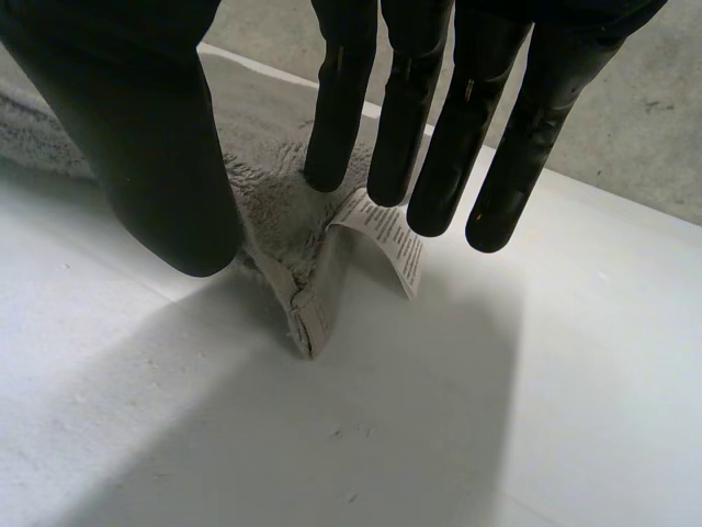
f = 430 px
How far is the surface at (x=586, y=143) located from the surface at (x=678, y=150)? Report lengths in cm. Close to 9.5 centimeters.
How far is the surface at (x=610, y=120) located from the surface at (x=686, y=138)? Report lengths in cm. Close to 8.0 centimeters.
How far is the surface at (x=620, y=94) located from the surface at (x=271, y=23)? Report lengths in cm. Close to 50.0 centimeters.
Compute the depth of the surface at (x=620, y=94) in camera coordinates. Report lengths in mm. The camera is 500 millimeters from the surface at (x=620, y=94).
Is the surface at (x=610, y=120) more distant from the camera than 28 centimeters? Yes.
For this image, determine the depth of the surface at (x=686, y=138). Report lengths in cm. I'd estimate 48.2 centimeters.
